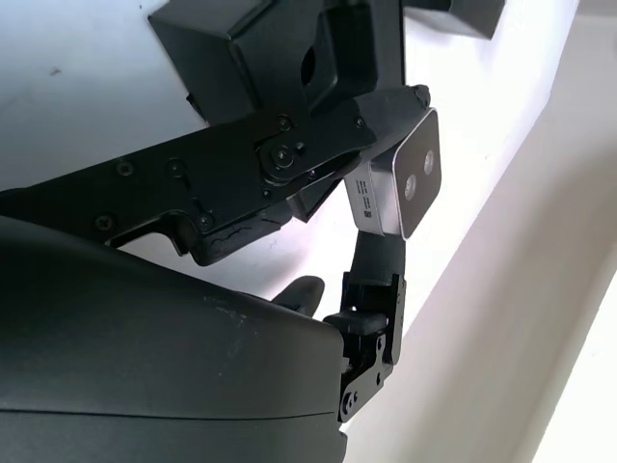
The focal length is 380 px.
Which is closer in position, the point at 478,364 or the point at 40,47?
the point at 40,47

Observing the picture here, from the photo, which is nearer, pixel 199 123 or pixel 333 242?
pixel 199 123

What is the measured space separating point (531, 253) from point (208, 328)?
3.973ft

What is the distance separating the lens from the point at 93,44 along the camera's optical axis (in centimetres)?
10.8

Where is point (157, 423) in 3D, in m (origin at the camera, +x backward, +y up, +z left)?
(-0.059, -0.030, 0.025)

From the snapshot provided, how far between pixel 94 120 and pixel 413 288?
1.717ft

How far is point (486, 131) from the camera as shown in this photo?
1.783ft

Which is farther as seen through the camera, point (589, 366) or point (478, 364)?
point (478, 364)

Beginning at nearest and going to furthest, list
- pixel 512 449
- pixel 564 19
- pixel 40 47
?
1. pixel 40 47
2. pixel 564 19
3. pixel 512 449

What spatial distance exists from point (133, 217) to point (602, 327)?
972 mm

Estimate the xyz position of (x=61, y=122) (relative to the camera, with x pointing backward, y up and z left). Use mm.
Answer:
(-109, 32, 74)

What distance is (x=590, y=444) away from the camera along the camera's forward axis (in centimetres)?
73.9

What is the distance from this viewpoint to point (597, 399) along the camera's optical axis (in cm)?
75.4

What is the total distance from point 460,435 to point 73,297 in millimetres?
1073

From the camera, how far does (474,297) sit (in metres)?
1.051

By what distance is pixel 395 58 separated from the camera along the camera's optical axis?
172 millimetres

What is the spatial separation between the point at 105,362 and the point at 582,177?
136.4cm

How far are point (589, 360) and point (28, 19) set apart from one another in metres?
0.979

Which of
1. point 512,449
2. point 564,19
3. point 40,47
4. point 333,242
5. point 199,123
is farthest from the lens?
point 512,449

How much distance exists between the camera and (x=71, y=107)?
0.110 m

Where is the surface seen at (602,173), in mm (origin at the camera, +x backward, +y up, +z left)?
(-1116, 176, -849)

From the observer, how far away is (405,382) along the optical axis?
927mm

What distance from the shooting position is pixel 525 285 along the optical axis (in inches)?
42.04
